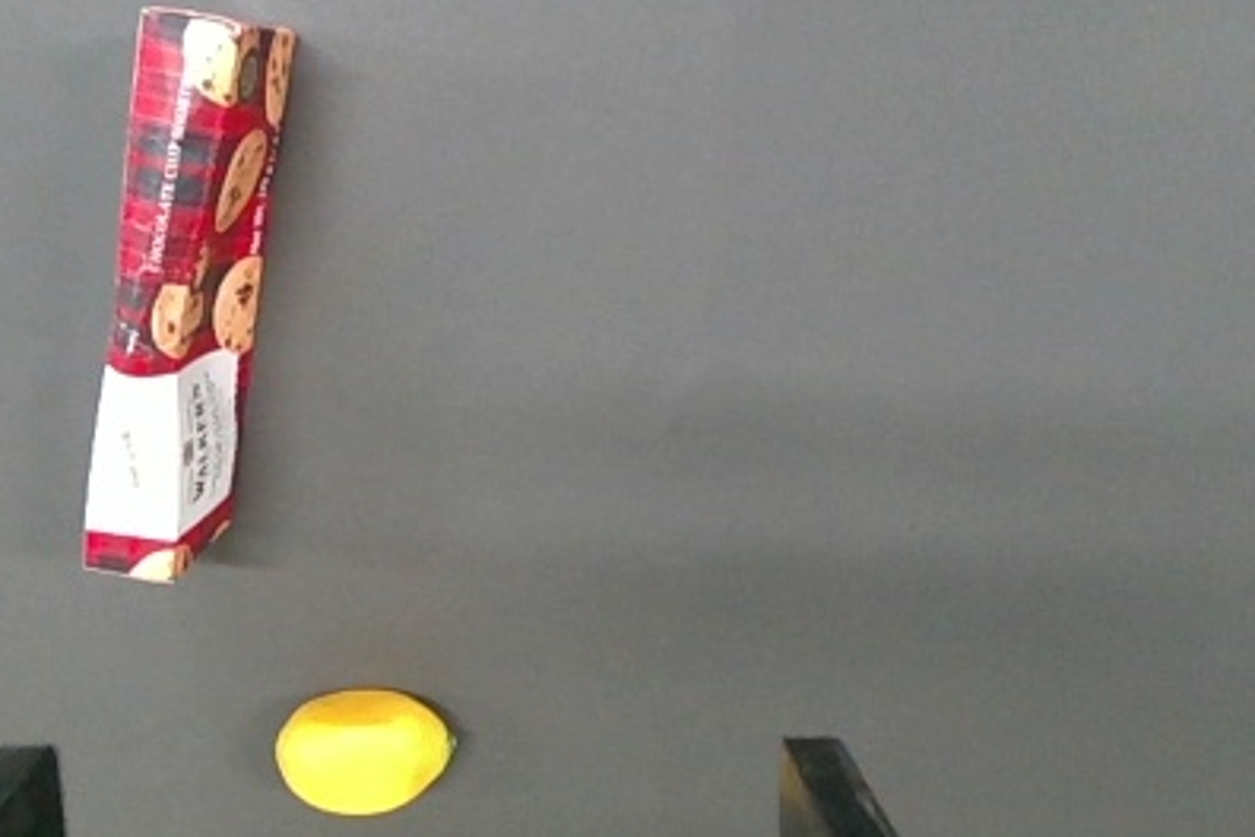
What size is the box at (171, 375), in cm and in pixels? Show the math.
True span ≈ 22.7 cm
Edge pixels: (145, 578), (219, 16)
Span in the image = sqrt((219 - 145)^2 + (578 - 16)^2) = 567 px
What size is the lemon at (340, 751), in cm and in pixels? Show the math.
True span ≈ 8.2 cm
Edge pixels: (277, 751), (451, 751)
Span in the image = 451 - 277 = 174 px
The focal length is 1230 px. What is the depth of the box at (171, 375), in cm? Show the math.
Distance from the camera = focal length * true span / span in the image = 1230 * 22.7 / 567 = 49.2 cm
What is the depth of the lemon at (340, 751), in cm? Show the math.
Distance from the camera = focal length * true span / span in the image = 1230 * 8.2 / 174 = 58.0 cm
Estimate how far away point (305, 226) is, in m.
0.556
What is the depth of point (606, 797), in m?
0.617
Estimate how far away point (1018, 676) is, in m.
0.609
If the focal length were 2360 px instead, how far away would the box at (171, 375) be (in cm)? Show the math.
Distance from the camera = focal length * true span / span in the image = 2360 * 22.7 / 567 = 94.5 cm
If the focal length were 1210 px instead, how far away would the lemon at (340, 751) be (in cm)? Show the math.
Distance from the camera = focal length * true span / span in the image = 1210 * 8.2 / 174 = 57.0 cm
